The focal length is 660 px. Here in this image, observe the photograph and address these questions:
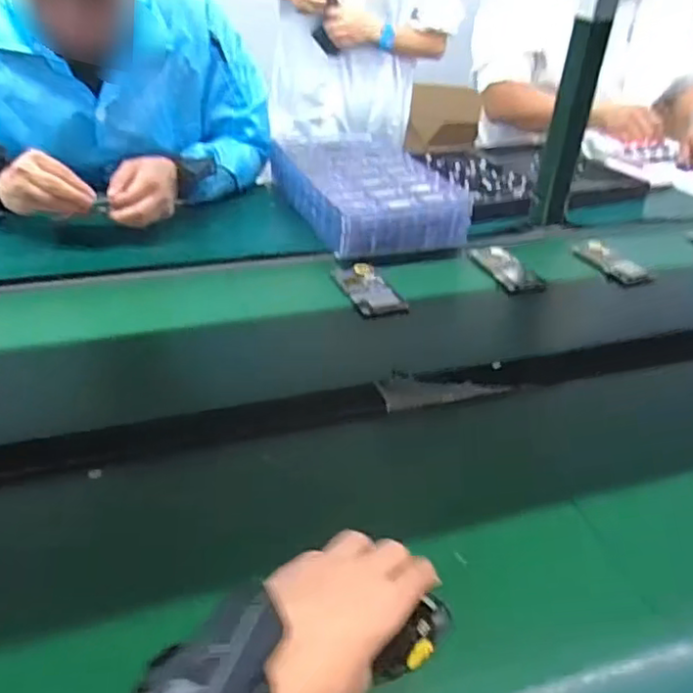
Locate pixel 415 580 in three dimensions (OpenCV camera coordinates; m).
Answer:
(0.045, 0.152, 0.428)

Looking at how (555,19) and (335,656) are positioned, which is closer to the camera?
(335,656)

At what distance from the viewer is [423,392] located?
0.693m

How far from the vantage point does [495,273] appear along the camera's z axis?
3.071ft

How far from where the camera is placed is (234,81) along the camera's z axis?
43.92 inches

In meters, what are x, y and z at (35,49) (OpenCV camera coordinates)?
(-0.460, -0.440, 0.975)

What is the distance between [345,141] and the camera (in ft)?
4.009

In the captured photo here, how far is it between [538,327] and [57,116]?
2.758 ft

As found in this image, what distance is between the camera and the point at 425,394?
693 millimetres

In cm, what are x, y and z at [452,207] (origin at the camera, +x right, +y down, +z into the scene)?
(15.6, -20.5, 96.7)

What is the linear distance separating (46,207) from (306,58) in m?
0.848

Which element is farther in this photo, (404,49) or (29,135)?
(404,49)

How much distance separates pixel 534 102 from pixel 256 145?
0.729 metres

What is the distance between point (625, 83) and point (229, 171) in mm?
993

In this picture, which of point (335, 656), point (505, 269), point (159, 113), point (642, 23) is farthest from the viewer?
point (642, 23)

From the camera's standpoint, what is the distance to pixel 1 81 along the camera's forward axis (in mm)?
977

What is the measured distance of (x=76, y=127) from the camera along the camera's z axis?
1.039m

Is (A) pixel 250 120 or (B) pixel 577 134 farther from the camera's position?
(A) pixel 250 120

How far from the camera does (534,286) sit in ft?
3.090

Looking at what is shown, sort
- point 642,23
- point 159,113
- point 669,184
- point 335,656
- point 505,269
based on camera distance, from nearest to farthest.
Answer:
1. point 335,656
2. point 505,269
3. point 159,113
4. point 669,184
5. point 642,23

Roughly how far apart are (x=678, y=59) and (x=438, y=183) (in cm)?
95.2

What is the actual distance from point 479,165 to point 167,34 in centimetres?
57.0

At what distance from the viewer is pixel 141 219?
942mm
